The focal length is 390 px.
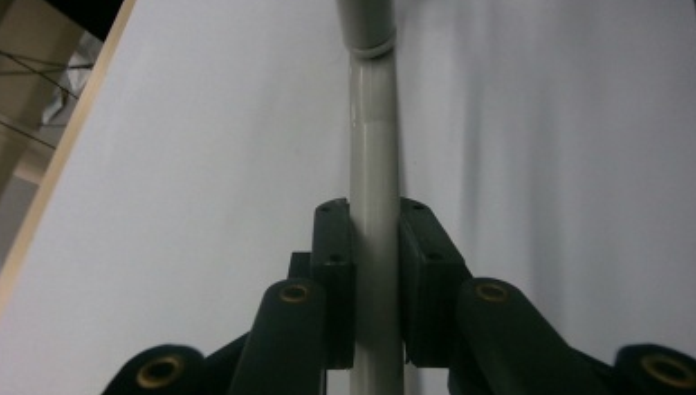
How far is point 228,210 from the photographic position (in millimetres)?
256

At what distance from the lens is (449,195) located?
18.9 centimetres

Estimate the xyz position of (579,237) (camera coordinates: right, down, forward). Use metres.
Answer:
(0.092, 0.016, 0.157)

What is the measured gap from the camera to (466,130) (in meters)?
0.20

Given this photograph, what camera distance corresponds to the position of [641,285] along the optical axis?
14.2cm

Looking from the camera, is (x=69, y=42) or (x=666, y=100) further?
(x=69, y=42)

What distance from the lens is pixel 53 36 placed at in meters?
1.42

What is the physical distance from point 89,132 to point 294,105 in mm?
273

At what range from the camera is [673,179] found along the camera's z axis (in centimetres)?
15.1

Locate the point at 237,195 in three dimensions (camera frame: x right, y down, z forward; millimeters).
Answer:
(-74, -1, 257)

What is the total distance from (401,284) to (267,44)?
26.8cm

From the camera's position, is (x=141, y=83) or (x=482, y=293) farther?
(x=141, y=83)

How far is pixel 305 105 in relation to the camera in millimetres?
260

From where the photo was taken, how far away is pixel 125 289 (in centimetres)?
27.5

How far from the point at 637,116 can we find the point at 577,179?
0.04 m

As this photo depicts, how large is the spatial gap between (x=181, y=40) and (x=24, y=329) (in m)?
0.29

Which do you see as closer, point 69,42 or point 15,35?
point 15,35

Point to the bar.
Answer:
[372,141]
